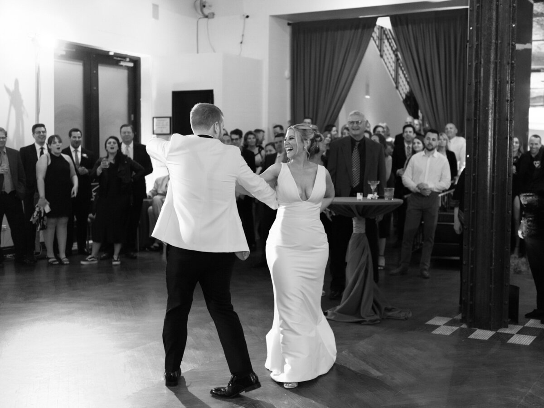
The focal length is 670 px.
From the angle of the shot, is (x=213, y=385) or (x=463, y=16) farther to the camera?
(x=463, y=16)

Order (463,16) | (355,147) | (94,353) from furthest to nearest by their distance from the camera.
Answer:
(463,16), (355,147), (94,353)

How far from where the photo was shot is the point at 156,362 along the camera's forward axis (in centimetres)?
421

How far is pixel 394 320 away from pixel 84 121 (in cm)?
648

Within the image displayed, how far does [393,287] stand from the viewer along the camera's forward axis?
6695mm

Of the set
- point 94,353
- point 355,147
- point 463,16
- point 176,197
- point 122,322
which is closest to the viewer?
point 176,197

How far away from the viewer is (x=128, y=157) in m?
8.08

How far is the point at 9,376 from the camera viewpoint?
391 cm

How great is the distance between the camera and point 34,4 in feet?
29.0

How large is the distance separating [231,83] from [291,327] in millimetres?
7656

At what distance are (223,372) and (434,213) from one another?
4.08 meters

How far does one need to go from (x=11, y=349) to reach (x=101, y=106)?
6.49m

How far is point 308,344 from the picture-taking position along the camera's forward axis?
387cm

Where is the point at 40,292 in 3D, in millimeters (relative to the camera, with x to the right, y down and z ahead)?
(-2209, 846, 6375)

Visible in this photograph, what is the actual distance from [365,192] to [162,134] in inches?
221

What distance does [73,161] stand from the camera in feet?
27.9

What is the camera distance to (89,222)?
903cm

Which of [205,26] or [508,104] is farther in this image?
[205,26]

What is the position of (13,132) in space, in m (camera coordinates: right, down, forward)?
(-3.34, -0.93, 8.65)

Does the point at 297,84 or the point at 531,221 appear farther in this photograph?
the point at 297,84

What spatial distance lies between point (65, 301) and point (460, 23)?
8.03m

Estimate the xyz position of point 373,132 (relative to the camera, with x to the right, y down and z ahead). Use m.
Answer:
(1.54, -1.09, 10.17)

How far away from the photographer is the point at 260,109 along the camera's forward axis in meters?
11.6
